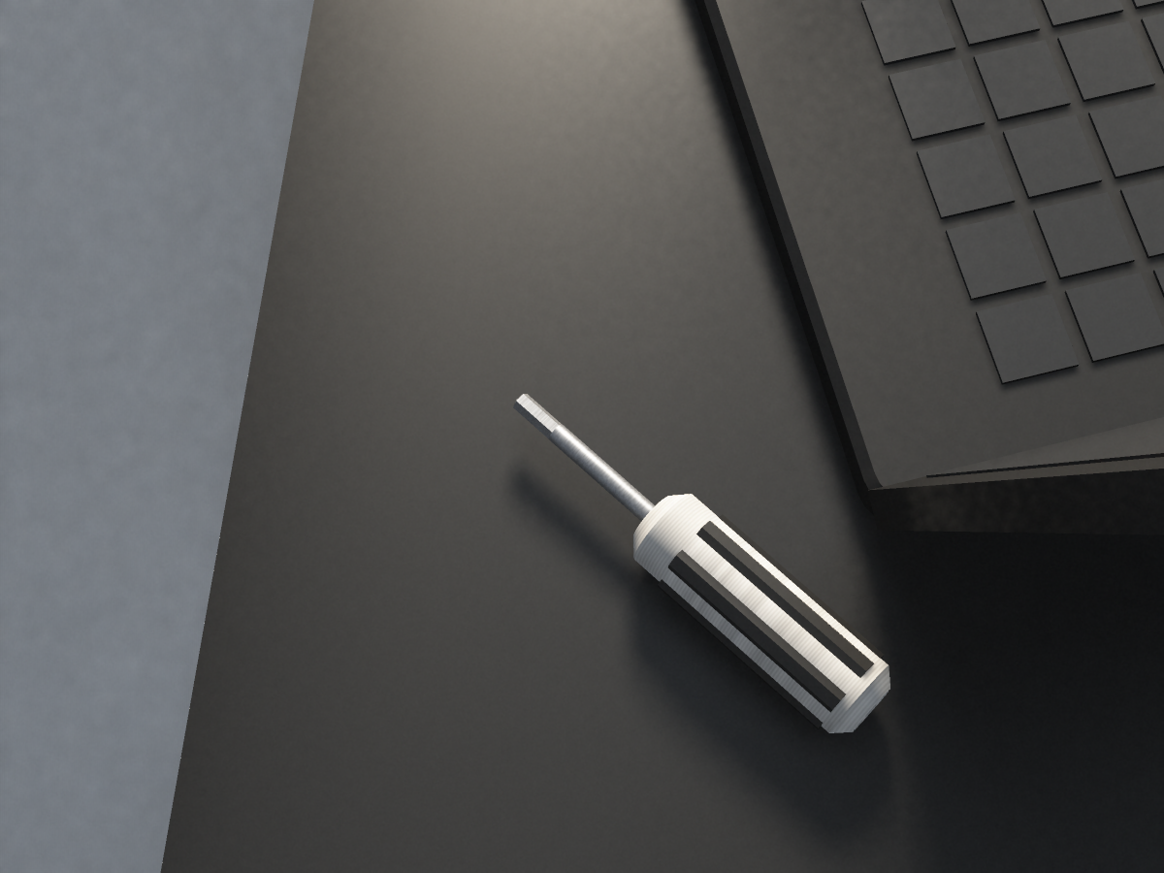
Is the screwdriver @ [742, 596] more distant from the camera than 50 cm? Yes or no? no
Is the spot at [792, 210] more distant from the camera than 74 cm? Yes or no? no
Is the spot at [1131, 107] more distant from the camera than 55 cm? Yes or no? no
